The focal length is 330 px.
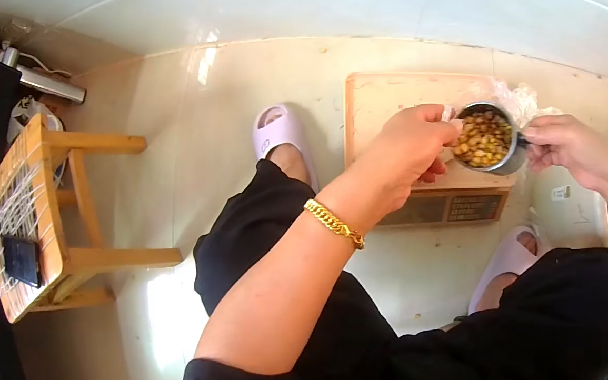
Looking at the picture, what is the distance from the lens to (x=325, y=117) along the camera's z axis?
0.722 metres

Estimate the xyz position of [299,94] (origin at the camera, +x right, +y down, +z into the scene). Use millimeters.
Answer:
(-16, -221, 747)

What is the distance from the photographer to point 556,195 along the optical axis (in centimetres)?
48.3

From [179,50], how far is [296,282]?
84.4 cm

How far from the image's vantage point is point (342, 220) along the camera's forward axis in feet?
0.760

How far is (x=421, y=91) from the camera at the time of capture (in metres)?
0.573

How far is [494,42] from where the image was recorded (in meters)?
0.623

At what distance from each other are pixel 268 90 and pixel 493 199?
1.866 feet

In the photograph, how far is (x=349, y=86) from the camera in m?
0.598

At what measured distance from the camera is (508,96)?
0.405m

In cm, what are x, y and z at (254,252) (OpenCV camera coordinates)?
(-4.2, 5.1, 26.4)

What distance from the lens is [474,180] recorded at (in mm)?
548

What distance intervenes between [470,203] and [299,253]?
1.630 ft

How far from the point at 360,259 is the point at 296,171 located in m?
0.256

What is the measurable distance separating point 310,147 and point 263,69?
0.816ft

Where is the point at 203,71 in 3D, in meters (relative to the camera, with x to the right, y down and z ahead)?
(-0.283, -0.309, 0.804)

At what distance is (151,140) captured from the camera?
2.725ft

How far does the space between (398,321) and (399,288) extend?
78 mm
